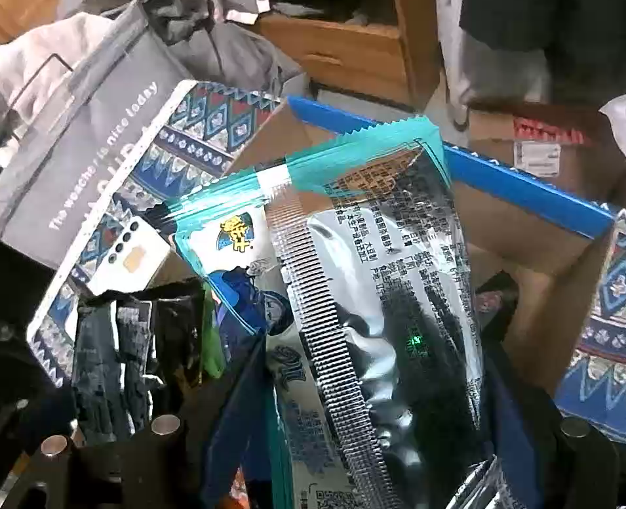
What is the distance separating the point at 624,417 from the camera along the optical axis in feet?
0.634

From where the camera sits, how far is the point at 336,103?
2.845 ft

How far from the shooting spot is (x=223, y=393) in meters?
0.090

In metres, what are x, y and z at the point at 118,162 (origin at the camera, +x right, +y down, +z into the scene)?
(-0.255, -0.115, 0.474)

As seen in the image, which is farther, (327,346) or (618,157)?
(618,157)

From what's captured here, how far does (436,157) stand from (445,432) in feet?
0.255

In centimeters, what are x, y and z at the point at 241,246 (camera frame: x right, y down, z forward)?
(-2.0, -0.2, 11.2)

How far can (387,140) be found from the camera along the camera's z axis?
11.9 cm

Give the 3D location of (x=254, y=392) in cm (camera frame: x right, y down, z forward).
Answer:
(-1.6, 3.5, 10.0)

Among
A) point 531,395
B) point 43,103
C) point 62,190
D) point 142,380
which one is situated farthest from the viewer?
point 62,190

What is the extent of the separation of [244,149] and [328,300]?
7.38 inches

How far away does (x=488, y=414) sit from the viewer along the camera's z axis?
0.090m

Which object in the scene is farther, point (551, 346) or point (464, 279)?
point (551, 346)

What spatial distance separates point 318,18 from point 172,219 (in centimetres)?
84.0

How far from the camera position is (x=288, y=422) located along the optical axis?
0.347 ft

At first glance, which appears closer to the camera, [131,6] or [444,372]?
[444,372]

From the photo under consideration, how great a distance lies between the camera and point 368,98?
0.837 m

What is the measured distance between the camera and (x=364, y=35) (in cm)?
65.6

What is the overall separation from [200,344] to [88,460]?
3.61 inches

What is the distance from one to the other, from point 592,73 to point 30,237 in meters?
0.725

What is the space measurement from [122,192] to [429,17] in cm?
58.0

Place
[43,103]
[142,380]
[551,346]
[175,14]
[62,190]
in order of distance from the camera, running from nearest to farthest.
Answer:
[142,380] → [551,346] → [43,103] → [62,190] → [175,14]

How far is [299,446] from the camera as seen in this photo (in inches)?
4.12
